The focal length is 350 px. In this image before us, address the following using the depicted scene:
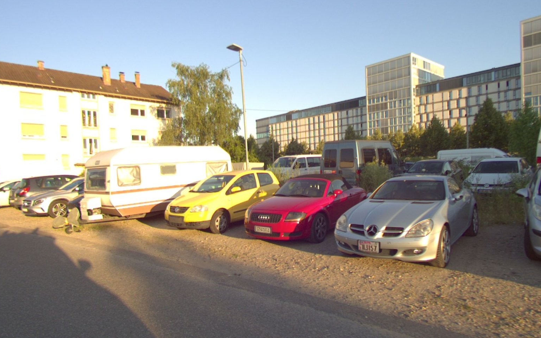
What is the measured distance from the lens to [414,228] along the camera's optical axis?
201 inches

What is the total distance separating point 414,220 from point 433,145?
68.3 meters

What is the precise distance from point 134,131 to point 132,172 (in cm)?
3098

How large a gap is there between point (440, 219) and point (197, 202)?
5.53 m

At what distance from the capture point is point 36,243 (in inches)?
339

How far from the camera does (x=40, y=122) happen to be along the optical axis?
109 ft

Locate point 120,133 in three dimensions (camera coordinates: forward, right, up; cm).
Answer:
(3811, -1620, 366)

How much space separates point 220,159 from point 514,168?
9667 millimetres

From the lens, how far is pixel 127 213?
1032cm

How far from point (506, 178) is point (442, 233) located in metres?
8.41

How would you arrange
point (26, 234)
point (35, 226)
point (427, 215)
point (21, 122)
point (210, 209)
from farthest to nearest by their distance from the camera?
1. point (21, 122)
2. point (35, 226)
3. point (26, 234)
4. point (210, 209)
5. point (427, 215)

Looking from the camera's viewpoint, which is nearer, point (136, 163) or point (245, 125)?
point (136, 163)

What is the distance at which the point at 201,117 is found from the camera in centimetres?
3386

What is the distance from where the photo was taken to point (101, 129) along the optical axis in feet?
120

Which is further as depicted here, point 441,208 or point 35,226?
point 35,226

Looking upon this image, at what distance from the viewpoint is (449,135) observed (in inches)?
2666

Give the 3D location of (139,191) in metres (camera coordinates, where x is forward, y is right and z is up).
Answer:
(10.63, -3.97, -0.66)

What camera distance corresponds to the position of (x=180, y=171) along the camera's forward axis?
38.2 feet

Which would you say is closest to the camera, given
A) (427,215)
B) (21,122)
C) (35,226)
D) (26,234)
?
(427,215)

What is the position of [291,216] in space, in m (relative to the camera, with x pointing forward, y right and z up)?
(6.93, 0.43, -0.93)

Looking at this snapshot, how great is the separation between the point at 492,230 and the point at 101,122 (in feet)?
122

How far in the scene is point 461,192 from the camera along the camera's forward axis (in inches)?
260

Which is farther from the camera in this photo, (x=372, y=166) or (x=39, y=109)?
(x=39, y=109)
